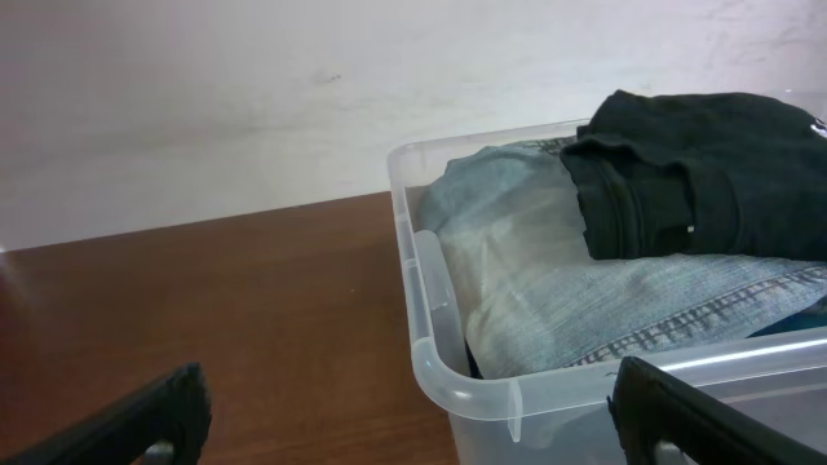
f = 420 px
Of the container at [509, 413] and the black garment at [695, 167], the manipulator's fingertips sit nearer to the container.
